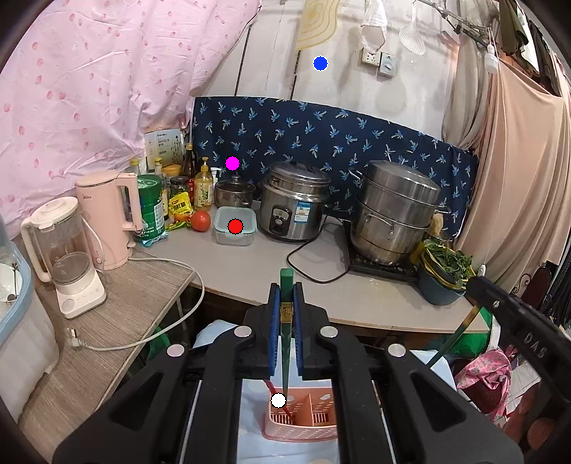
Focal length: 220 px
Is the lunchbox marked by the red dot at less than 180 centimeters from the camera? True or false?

true

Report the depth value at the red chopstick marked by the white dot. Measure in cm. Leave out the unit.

25.0

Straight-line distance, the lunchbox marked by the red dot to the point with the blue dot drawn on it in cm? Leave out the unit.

86.8

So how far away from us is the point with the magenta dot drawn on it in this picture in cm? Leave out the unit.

104.4

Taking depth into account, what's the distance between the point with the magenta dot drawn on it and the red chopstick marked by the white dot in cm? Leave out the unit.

102.2

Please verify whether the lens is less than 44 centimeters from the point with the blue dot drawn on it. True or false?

false

